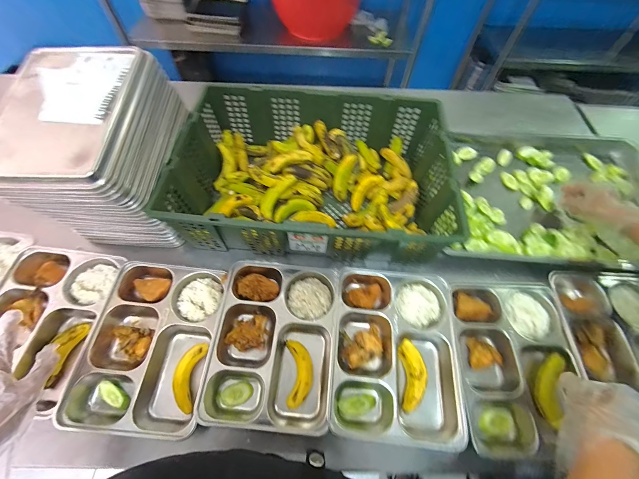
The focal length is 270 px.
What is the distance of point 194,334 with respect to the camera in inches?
21.30

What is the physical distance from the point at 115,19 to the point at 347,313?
78.35 inches

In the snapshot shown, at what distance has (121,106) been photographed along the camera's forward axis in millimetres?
435

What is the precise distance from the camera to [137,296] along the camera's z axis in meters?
0.540

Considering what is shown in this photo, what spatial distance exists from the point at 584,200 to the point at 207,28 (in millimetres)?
1963

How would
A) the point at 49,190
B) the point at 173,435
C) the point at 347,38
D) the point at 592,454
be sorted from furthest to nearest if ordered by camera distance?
the point at 347,38
the point at 173,435
the point at 49,190
the point at 592,454

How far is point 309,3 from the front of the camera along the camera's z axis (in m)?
1.476

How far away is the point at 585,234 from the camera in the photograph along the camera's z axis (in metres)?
0.658

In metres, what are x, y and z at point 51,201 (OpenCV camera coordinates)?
(-0.423, -0.060, 0.430)

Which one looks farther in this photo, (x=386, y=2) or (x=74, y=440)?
(x=386, y=2)

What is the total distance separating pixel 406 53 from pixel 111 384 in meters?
1.746

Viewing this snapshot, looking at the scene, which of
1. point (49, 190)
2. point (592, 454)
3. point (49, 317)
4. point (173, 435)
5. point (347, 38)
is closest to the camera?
point (592, 454)

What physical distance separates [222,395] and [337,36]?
74.49 inches

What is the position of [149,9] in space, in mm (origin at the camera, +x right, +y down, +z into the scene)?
(-1015, -1368, 1621)

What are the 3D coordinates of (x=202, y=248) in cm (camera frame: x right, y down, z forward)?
(-26.2, 2.0, 60.6)

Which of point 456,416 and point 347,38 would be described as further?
point 347,38

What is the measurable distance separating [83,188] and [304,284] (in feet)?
1.256

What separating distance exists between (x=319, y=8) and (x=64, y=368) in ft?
6.109

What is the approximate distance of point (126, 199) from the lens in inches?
17.38

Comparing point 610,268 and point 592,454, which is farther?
point 610,268

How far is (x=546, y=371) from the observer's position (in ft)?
1.635

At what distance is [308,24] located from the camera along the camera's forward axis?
1.561 m

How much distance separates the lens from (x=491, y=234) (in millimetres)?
632
